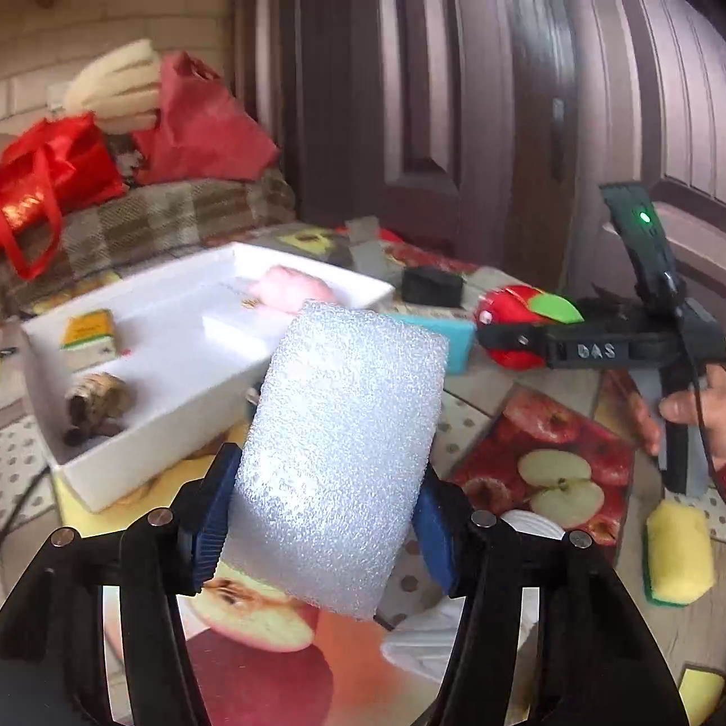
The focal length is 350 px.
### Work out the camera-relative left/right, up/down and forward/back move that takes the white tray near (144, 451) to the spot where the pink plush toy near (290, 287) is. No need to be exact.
0.07 m to the right, 0.11 m up and 0.13 m forward

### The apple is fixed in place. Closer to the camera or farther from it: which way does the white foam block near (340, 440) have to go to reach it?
farther

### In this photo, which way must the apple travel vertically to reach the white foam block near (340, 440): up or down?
down

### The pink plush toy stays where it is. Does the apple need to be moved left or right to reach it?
left

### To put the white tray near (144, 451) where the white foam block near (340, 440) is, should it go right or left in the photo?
right

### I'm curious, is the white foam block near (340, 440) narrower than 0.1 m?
yes

